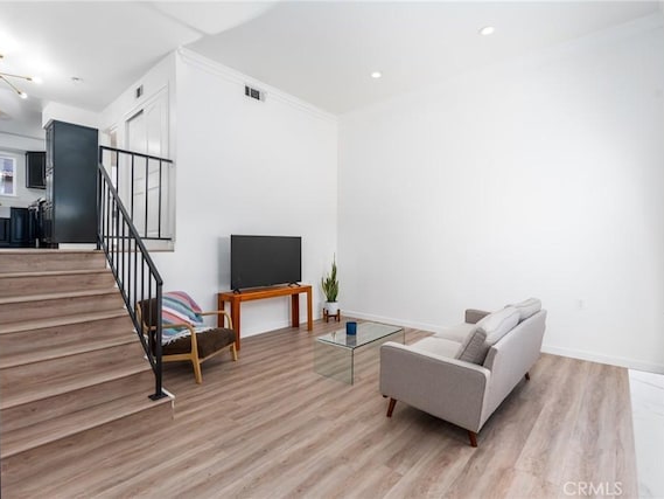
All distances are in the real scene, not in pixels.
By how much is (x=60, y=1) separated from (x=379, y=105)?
13.4ft

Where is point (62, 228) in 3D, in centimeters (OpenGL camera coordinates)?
(-300, 24, -381)

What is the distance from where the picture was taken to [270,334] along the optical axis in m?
4.88

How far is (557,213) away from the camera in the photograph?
392 cm

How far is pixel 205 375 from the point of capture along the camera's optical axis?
3.37 metres

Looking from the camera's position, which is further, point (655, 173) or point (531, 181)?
point (531, 181)

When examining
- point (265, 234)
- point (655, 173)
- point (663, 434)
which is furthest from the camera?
point (265, 234)

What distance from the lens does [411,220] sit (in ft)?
17.1

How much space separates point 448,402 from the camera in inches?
88.4

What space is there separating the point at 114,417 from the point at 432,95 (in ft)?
17.0

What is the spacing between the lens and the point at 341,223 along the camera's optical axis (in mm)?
6147

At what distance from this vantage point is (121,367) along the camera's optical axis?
2.66 meters

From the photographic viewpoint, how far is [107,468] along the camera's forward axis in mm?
1987

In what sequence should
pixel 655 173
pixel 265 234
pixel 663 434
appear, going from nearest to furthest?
1. pixel 663 434
2. pixel 655 173
3. pixel 265 234

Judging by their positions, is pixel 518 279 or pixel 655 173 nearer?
pixel 655 173

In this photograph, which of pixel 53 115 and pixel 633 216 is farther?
pixel 53 115

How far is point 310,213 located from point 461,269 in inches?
101

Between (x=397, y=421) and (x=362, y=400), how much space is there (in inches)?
16.5

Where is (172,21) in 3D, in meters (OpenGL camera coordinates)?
(-1.71, 2.43, -3.63)

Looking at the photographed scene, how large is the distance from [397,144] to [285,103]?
1.87 metres

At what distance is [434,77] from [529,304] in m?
3.33

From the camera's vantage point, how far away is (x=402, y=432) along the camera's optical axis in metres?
2.37

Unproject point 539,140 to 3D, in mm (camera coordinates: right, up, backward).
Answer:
(2501, 1307, -4035)
